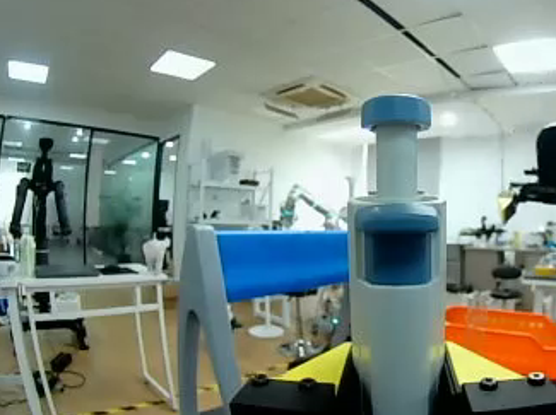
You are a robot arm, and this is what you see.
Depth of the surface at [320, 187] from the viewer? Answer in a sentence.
The surface at [320, 187] sits 6.426 metres from the camera.

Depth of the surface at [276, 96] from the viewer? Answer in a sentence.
The surface at [276, 96] sits 4.632 metres from the camera.

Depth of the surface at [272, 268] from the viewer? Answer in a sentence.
The surface at [272, 268] sits 0.381 metres from the camera.

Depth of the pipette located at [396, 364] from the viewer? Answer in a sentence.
The pipette located at [396, 364] sits 0.083 metres from the camera.

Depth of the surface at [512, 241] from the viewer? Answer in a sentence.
The surface at [512, 241] sits 3.886 metres from the camera.

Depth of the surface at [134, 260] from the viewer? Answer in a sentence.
The surface at [134, 260] sits 5.749 metres from the camera.

